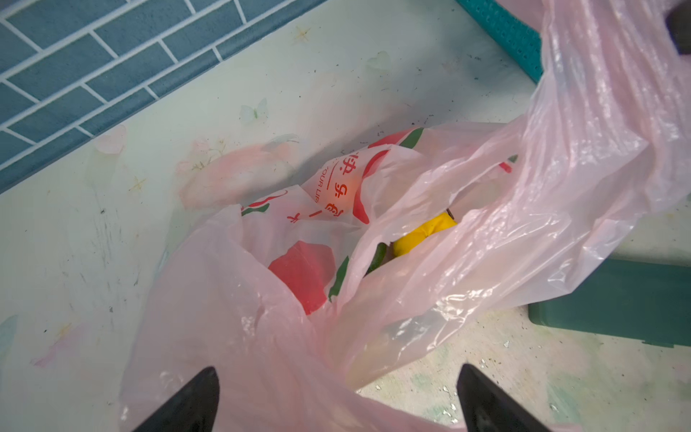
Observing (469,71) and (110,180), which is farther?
(110,180)

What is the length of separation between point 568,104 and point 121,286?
45.5cm

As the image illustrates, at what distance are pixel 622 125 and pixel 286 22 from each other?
482 millimetres

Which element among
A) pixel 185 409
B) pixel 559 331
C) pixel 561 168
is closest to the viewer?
pixel 185 409

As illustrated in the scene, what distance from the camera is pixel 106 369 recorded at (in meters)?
0.29

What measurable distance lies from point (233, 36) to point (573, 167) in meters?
0.48

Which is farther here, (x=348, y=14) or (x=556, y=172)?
(x=348, y=14)

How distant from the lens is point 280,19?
410mm

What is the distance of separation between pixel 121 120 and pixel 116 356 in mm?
347

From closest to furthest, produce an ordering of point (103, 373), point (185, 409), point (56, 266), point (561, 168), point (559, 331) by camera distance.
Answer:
point (185, 409)
point (561, 168)
point (559, 331)
point (103, 373)
point (56, 266)

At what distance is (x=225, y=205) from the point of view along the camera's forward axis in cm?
32.9

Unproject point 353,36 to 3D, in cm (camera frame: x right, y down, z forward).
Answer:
(2.5, -28.6, 37.2)

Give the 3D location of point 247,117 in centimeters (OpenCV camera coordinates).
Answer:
(-13.3, -16.3, 35.9)

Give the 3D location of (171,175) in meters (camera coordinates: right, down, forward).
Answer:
(-0.240, -0.081, 0.352)

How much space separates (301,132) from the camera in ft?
1.12

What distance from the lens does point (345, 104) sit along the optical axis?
1.128 ft

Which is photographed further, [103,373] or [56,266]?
[56,266]

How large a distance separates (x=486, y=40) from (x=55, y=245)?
67.1cm

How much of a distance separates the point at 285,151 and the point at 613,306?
0.39 meters

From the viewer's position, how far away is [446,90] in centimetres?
32.9

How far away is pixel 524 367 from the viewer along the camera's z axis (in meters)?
0.25

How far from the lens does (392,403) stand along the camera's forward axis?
251mm

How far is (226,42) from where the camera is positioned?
39.7 centimetres
